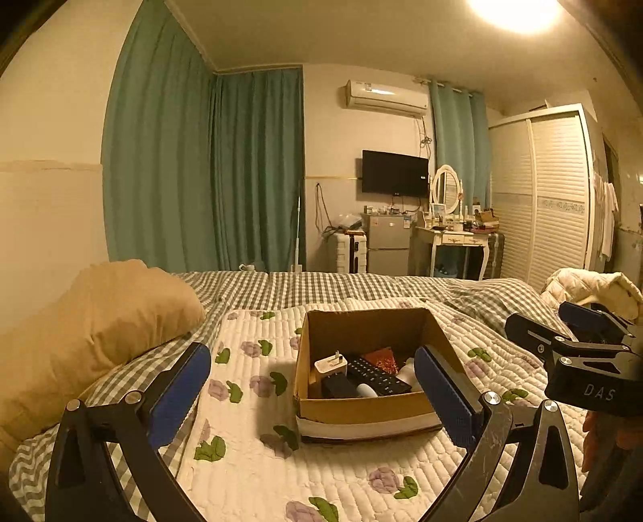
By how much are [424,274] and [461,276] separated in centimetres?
58.4

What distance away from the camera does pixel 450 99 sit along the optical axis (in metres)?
1.99

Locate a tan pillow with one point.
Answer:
(92, 321)

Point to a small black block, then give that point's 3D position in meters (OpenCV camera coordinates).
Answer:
(337, 386), at (0.039, 0.166, 0.342)

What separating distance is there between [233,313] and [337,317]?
0.886 ft

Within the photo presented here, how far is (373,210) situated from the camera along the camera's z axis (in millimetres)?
2221

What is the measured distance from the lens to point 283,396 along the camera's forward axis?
0.35 m

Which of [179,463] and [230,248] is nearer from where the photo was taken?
[179,463]

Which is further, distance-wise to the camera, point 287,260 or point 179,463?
point 287,260

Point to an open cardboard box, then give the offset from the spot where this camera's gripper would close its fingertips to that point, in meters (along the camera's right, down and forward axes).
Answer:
(361,407), offset (0.056, 0.112, 0.111)

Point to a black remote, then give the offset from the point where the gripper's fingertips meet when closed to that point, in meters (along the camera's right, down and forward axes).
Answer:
(375, 376), offset (0.099, 0.121, 0.219)

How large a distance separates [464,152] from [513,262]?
1.34 meters

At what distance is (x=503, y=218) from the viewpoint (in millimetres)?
2103

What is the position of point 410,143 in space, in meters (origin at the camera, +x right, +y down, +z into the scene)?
(1.047, -1.401, 2.216)

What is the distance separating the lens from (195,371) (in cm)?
9.3

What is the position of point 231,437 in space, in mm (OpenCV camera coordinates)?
(-90, 183, 224)

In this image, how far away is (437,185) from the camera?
2278 mm

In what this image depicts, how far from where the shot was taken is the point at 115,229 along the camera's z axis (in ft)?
2.81

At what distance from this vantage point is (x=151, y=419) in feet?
0.19

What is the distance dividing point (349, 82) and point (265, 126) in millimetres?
974

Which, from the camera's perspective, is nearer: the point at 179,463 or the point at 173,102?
the point at 179,463

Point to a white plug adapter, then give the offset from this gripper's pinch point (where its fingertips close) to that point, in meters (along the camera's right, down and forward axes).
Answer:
(330, 364), offset (0.030, 0.107, 0.241)
